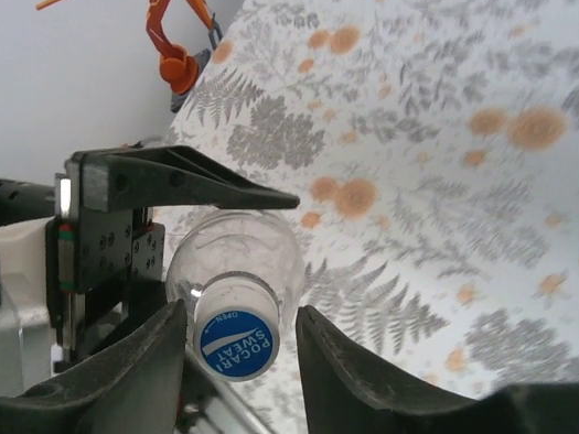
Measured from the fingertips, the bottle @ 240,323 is 11 mm away.
